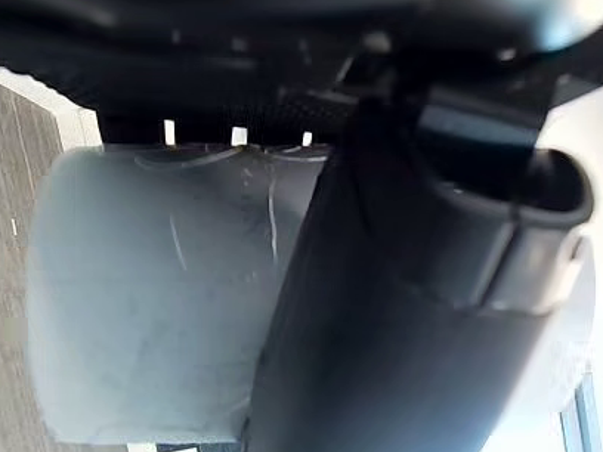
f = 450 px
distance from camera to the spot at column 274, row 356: 68 millimeters
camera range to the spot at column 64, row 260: 91 millimeters
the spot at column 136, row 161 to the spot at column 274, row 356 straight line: 56 millimeters
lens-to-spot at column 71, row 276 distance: 90 millimeters
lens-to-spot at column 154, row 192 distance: 95 millimeters
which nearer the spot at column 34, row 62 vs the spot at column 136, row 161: The spot at column 34, row 62
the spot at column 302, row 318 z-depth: 61 millimeters
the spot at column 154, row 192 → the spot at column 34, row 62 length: 38 millimeters
